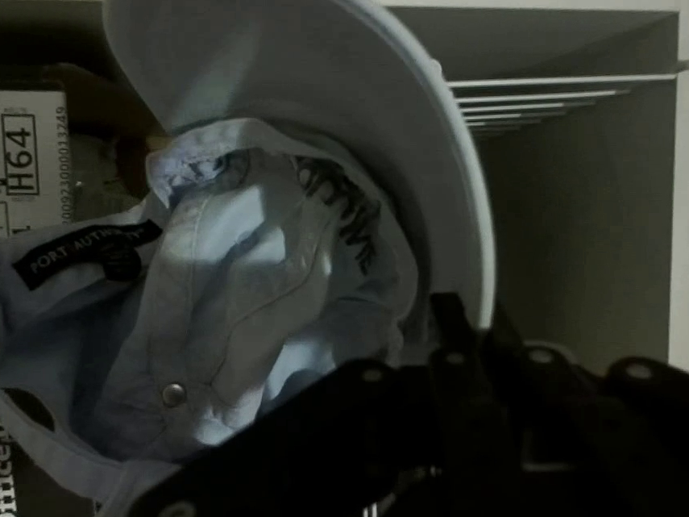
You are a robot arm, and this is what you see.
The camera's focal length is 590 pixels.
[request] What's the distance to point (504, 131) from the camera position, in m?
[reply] 0.496 metres
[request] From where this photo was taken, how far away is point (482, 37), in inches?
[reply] 12.4 inches
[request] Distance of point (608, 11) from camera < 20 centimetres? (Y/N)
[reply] N
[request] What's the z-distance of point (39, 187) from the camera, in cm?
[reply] 25.1 centimetres
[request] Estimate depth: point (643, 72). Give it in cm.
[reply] 30.7 centimetres
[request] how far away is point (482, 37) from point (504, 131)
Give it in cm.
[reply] 19.1 centimetres
